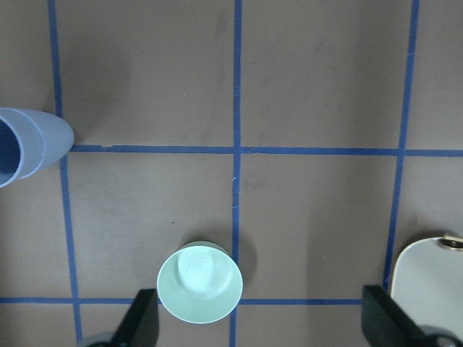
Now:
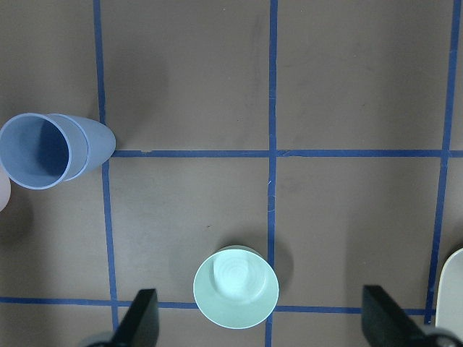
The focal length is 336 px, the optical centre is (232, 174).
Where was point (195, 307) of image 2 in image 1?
[159, 303]
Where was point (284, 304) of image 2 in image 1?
[248, 297]
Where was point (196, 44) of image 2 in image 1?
[159, 36]
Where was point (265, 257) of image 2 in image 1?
[230, 252]
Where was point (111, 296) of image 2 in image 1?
[72, 293]
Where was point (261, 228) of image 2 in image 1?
[225, 224]
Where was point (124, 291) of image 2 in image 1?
[86, 288]
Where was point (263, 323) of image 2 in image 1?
[228, 317]
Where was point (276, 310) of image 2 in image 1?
[240, 303]
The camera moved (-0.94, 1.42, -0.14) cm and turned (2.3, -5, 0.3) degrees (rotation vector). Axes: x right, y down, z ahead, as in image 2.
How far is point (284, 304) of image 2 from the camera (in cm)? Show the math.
Match in image 1: (248, 297)
Lens distortion: small
With the camera's turn undone = (248, 297) rotated by (-2.3, 5, -0.3) degrees = (279, 313)
Shift in y = 313 − 304 = 9 px, too small to triangulate
Estimated depth ≈ 51.1 cm
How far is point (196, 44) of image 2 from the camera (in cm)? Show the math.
Match in image 1: (159, 36)
Lens distortion: small
With the camera's turn undone = (159, 36) rotated by (-2.3, 5, -0.3) degrees = (189, 54)
Shift in y = 54 − 44 = 10 px
Pixels from centre = 54 − 174 = -120 px
Depth = (focal length × move down − pixels from centre × move ahead) / shift = (336 × 1.42 − (-120) × (-0.14)) / 10 = (477.12 − 16.8) / 10 = 460.32 / 10 = 46.0 cm
